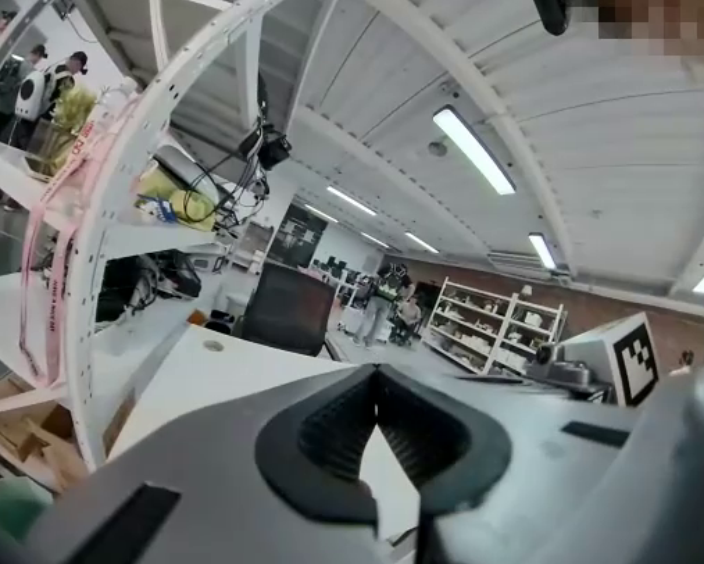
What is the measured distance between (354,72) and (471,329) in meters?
5.181

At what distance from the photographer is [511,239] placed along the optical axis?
3.356 meters

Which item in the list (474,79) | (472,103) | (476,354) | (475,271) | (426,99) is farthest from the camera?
(475,271)

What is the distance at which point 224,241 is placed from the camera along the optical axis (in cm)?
91.2

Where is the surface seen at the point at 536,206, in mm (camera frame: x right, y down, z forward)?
(2506, -996, 2116)

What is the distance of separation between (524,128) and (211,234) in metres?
2.489

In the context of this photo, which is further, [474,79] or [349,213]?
[349,213]

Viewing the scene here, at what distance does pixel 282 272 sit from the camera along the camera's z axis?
1264 millimetres

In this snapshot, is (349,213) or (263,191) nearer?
(263,191)

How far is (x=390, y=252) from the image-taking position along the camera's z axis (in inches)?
203.17

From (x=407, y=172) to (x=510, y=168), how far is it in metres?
1.613

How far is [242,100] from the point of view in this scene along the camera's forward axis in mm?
413

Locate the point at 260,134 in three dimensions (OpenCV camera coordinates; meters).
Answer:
(-0.336, -0.514, 0.612)

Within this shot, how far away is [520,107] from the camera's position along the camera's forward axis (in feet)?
3.543

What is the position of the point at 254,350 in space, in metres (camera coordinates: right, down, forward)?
(-0.314, 0.224, 0.644)

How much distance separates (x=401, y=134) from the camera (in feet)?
7.170

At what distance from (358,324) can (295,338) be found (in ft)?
9.045

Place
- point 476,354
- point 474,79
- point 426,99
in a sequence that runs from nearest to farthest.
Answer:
point 474,79, point 426,99, point 476,354

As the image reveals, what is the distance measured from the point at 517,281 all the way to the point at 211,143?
18.243ft

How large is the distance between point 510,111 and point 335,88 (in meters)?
1.863

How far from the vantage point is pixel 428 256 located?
17.276 ft

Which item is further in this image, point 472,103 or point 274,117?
point 472,103

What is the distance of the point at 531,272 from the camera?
142.97 inches
